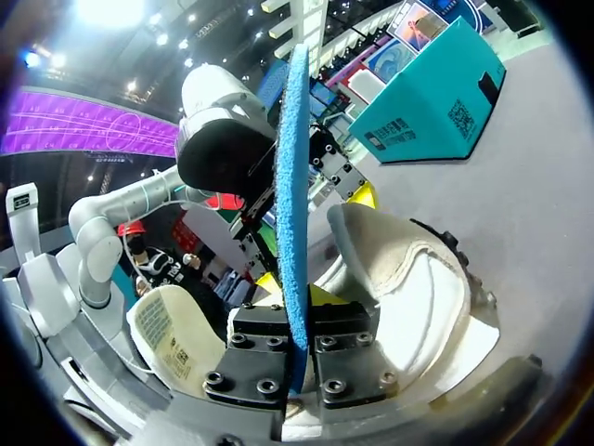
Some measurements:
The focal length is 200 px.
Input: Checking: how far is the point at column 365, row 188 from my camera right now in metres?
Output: About 0.124m from the camera.
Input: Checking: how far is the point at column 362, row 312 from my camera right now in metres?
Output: About 0.077m from the camera.
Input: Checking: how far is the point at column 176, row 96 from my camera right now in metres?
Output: About 4.424m from the camera.
